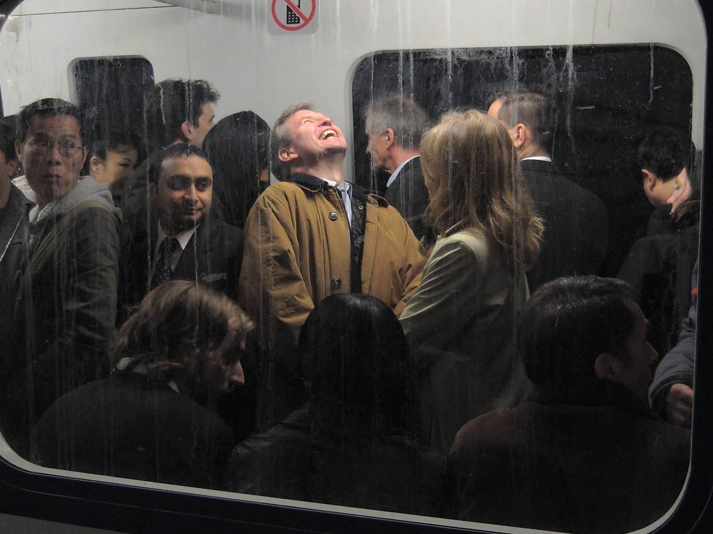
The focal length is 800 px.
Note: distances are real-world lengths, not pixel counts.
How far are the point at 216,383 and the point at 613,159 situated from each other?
0.87 metres

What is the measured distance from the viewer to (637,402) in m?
1.33

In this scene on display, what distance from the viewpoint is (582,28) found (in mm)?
1284

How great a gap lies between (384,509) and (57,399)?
752 mm

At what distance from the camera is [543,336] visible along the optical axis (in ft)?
4.52

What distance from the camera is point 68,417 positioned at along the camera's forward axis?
1.72m

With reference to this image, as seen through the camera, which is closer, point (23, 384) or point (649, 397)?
point (649, 397)

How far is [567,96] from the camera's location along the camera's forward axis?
1.32 metres

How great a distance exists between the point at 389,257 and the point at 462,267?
0.44ft

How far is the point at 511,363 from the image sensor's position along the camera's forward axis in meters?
1.40

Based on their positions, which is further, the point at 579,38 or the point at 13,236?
the point at 13,236

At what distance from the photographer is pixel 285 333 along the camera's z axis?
1.54 meters

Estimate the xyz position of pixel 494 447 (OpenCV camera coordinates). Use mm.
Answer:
(246, 321, 1420)

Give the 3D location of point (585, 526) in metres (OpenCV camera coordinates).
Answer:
(0.39, 0.45, 1.37)

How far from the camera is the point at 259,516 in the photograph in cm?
152

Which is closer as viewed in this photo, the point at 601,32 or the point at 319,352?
the point at 601,32

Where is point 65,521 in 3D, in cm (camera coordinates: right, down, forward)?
(-60, 53, 168)

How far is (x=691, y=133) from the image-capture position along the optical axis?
125 cm

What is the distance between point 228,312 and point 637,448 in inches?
31.3

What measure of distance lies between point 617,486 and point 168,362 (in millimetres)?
889

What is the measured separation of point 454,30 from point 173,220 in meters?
0.67
